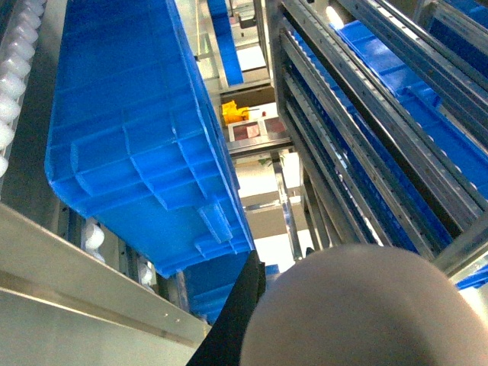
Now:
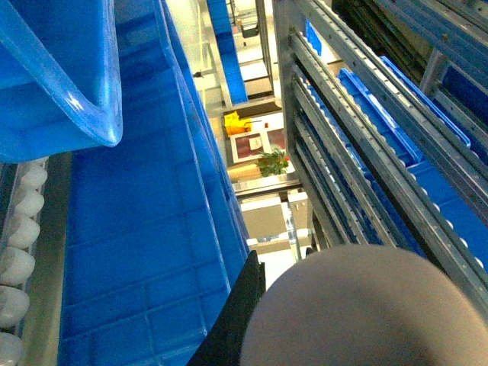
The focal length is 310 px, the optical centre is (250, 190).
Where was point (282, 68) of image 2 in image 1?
[270, 20]
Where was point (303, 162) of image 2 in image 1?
[293, 119]
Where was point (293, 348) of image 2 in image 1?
on the gripper
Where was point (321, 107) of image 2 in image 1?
[308, 55]
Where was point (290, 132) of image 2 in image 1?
[280, 91]
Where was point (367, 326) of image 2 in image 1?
on the gripper
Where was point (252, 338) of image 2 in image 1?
on the gripper
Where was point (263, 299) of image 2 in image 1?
on the gripper
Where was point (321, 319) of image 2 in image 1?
on the gripper
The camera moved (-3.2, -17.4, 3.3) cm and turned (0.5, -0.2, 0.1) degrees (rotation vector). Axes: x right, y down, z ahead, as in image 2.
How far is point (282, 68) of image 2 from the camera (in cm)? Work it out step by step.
Match in image 1: (270, 20)
Lens distortion: small
Without the rotation = (270, 20) rotated by (-0.5, 0.2, -0.1) degrees = (271, 23)
Shift in y = 23 - 68 = -45 px
Pixels from centre = 23 - 190 = -167 px
Depth = (focal length * move down - pixels from centre * move ahead) / shift = (310 * (-17.4) - (-167) * 3.3) / (-45) = (-5394 - (-551.1)) / (-45) = -4842.9 / (-45) = 107.6 cm
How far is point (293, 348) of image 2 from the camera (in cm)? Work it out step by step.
Match in image 1: it moves with the camera, so can't triangulate
Depth ≈ 6.9 cm
